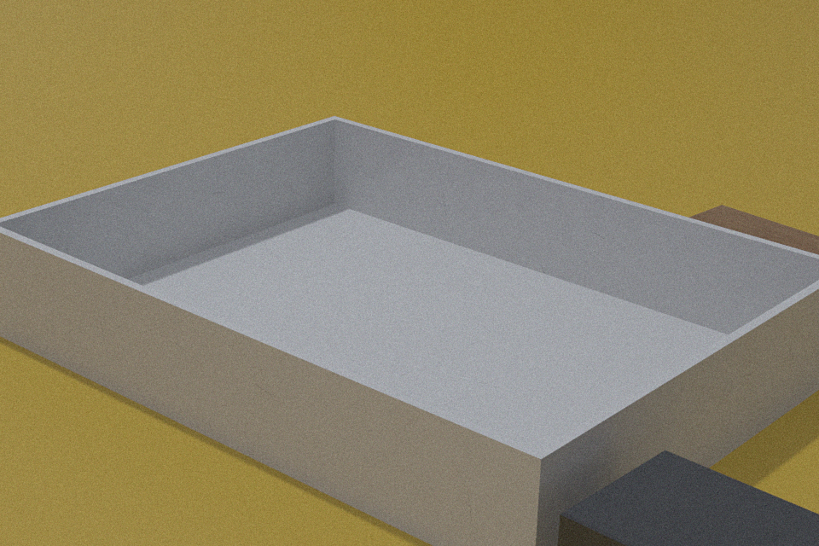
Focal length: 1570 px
In this picture, how far from the camera is point <203, 415>? A rough figure will do.

0.57 meters.

Give me the depth of point <607, 378>. A rough figure will do.

Roughly 0.62 meters.

Which is the far one, point <724, 421> or point <361, 55>?

The farther one is point <361, 55>.

